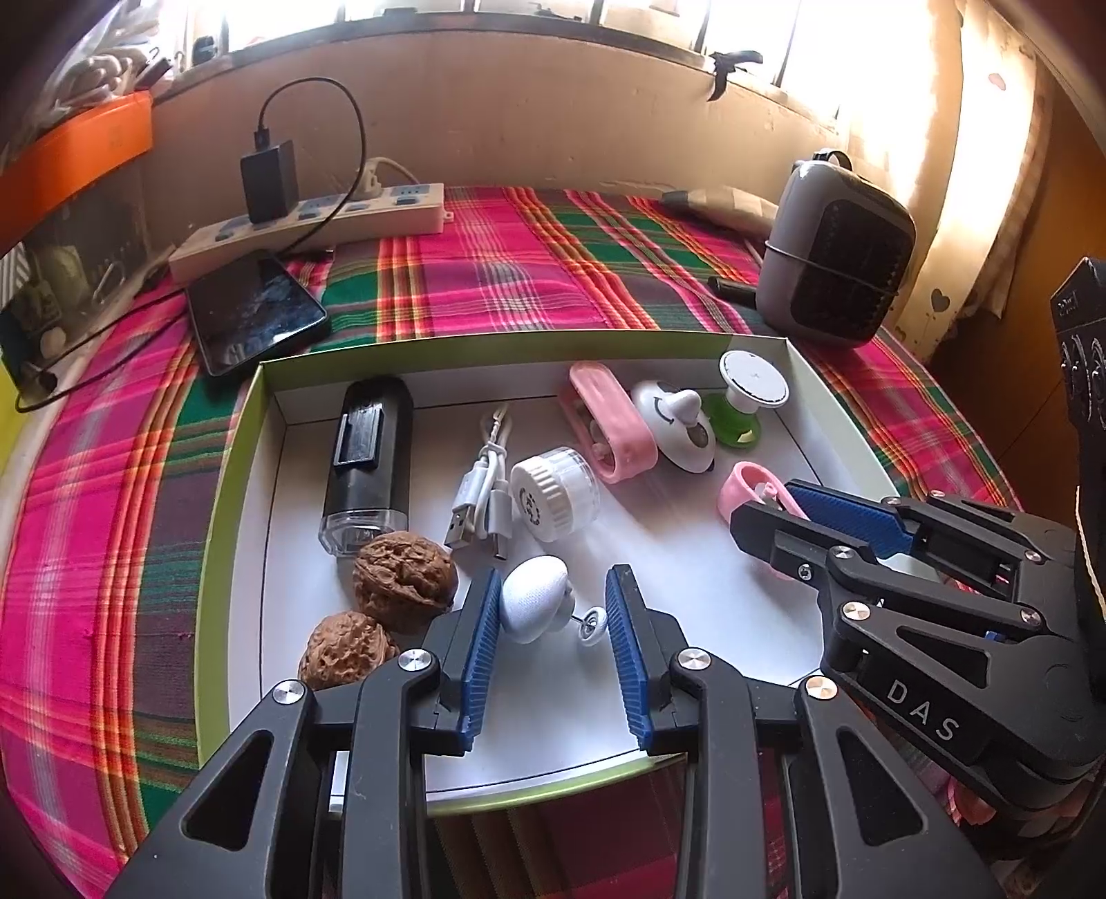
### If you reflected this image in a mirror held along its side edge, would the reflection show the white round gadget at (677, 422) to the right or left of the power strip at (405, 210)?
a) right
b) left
b

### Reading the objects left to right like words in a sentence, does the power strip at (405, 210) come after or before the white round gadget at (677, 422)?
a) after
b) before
b

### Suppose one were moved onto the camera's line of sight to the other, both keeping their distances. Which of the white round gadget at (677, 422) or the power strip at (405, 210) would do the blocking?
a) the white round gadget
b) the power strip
a

